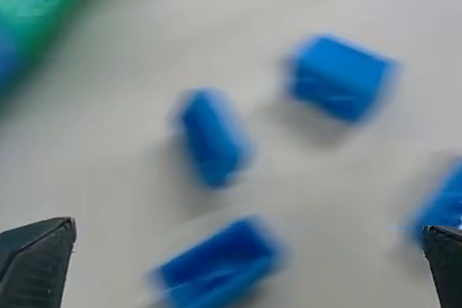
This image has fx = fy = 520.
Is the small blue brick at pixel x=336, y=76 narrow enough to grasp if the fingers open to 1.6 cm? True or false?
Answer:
false
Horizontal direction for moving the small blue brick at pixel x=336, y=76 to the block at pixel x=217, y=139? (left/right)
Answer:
left
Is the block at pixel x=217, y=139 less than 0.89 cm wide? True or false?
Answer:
false
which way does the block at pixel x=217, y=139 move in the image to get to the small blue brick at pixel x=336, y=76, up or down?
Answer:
up
